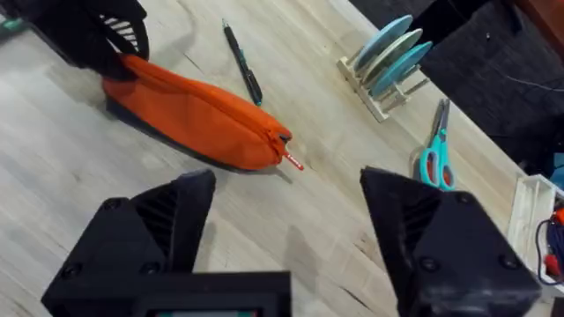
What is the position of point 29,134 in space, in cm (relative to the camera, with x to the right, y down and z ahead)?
(-29.4, -2.3, 36.9)

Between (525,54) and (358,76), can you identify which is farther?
(525,54)

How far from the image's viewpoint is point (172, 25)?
0.47 m

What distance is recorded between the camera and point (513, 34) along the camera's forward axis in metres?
2.30

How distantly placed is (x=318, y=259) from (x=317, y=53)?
332mm

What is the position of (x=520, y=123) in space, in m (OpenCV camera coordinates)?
(1.500, -0.194, 2.060)

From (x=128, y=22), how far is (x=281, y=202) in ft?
0.93

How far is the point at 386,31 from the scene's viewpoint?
0.46 metres

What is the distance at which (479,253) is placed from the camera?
112 millimetres

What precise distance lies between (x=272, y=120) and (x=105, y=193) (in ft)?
0.71

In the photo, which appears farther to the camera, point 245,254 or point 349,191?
point 349,191

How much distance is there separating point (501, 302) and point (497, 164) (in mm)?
628

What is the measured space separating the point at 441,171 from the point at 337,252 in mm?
229

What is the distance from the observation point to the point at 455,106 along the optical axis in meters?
0.62

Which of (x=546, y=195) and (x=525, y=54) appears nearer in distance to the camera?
(x=546, y=195)

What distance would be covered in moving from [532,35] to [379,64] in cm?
264.9

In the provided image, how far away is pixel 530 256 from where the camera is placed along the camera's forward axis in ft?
1.80

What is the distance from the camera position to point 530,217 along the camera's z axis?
0.58 meters

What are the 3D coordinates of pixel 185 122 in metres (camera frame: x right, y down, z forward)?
(-0.118, -0.037, 0.379)

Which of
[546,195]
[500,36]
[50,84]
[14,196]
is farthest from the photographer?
[500,36]

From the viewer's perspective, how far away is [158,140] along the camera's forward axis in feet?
1.37

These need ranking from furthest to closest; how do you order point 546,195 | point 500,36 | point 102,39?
point 500,36 > point 546,195 > point 102,39

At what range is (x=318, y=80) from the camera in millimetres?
530
